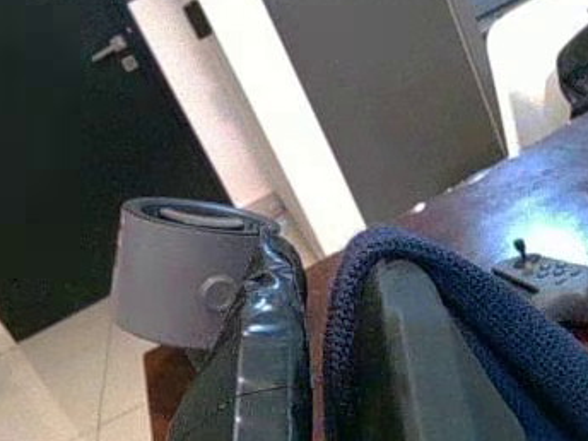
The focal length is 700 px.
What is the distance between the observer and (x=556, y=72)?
105.8cm

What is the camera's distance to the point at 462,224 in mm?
711

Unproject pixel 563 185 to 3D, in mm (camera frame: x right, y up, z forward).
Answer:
(261, 35, 695)

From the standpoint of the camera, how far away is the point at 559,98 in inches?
41.85

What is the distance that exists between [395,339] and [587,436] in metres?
0.040

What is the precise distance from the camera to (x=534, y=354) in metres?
0.098

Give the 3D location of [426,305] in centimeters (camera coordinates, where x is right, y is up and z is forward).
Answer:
(1.5, -1.0, 8.3)

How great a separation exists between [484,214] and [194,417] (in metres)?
0.665

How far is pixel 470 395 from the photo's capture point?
0.071m

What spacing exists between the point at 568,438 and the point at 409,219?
678 mm

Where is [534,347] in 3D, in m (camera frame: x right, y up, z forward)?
(0.033, -0.017, 0.098)

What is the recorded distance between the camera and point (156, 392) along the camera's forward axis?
0.671 meters

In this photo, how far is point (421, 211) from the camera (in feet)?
2.546

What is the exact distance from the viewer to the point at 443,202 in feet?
2.522

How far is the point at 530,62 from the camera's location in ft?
3.537
